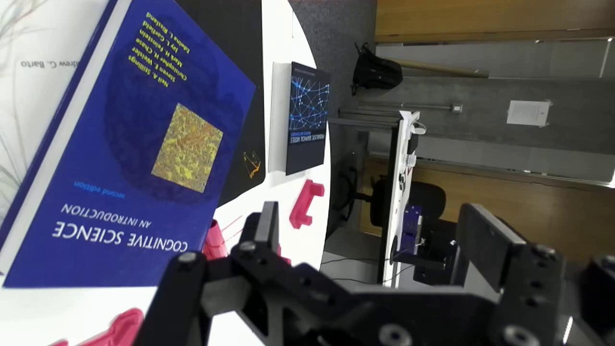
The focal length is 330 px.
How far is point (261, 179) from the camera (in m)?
0.69
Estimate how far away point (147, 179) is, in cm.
29.8
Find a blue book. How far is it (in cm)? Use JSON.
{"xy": [112, 212], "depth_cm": 27.3}
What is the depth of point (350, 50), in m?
3.15
